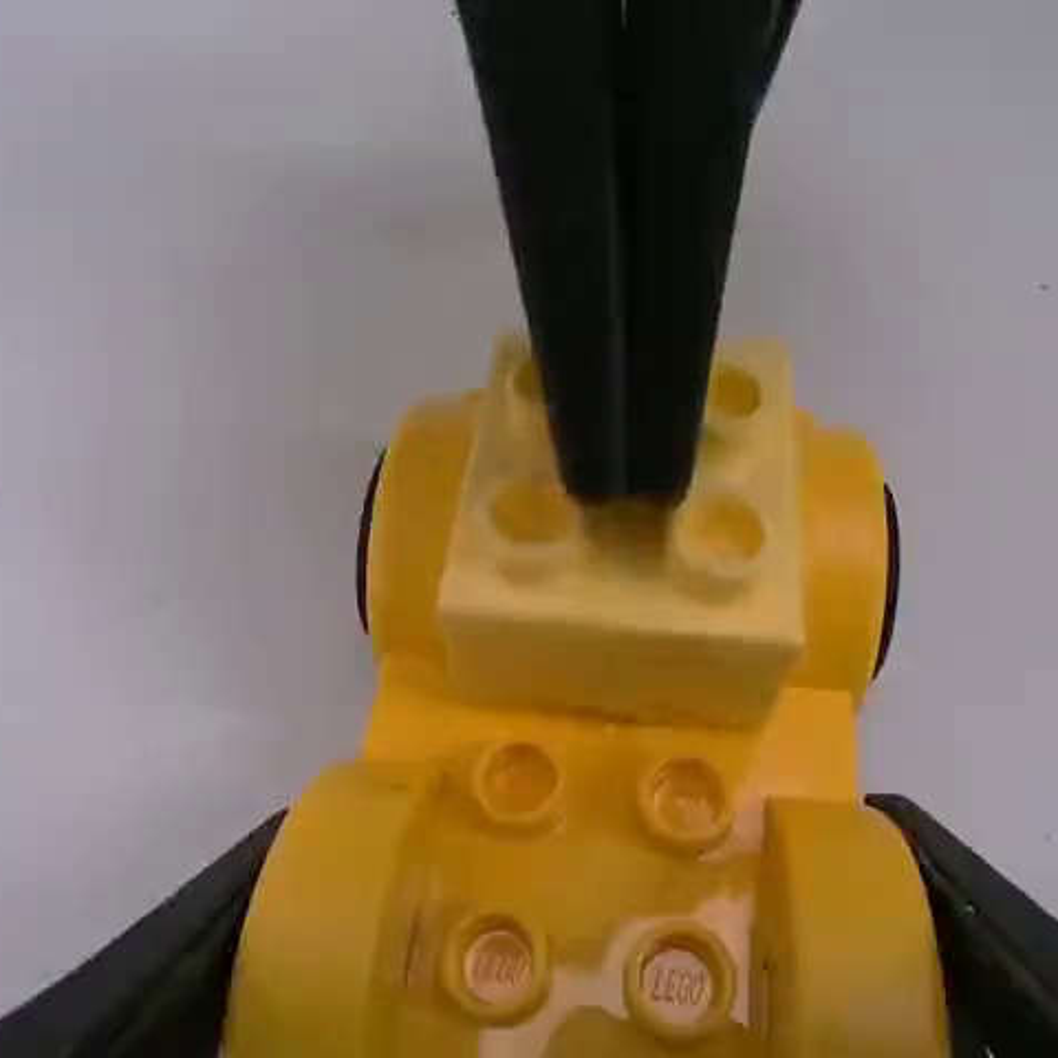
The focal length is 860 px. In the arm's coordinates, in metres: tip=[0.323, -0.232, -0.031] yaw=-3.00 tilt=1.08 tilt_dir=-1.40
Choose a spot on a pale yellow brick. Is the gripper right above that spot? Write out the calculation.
Pale yellow brick: at (622, 651)
Where the gripper would land: (589, 849)
Offset right in the image ~ 0.005 m
Offset up in the image ~ 0.009 m
Image right, in the arm's axes = (cos(yaw), sin(yaw)) = (cos(-3.00), sin(-3.00)) = (-0.990, -0.141)
Image up, in the arm's axes = (-sin(yaw), cos(yaw)) = (0.141, -0.990)
Move = offset right * image right + offset up * image up = 0.005 * (-0.990, -0.141) + 0.009 * (0.141, -0.990) = (-0.004, -0.010) m
Goal = tip + move = (0.323, -0.232) + (-0.004, -0.010) = (0.319, -0.242) m
Distance to move = sqrt((-0.004)**2 + (-0.010)**2) = 0.011 m
Lined up (within 0.02 m)? 0.011 < 0.02, so yes
